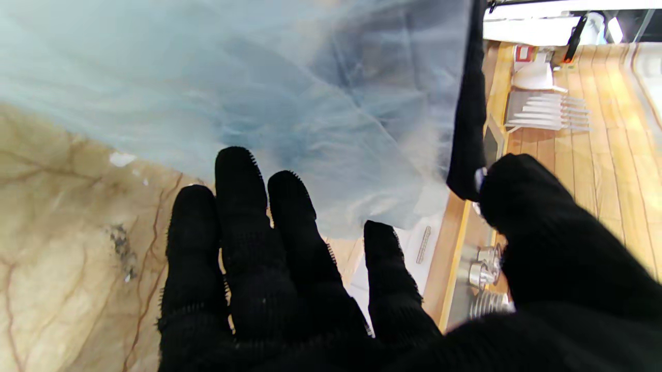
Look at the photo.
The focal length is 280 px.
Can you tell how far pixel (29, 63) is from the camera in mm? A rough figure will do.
Around 94mm.
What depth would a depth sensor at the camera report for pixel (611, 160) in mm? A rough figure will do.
Around 517mm.
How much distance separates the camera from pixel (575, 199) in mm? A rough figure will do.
Around 483mm.
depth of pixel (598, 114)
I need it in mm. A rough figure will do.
Around 605mm.
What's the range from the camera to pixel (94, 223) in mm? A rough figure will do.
Around 132mm.
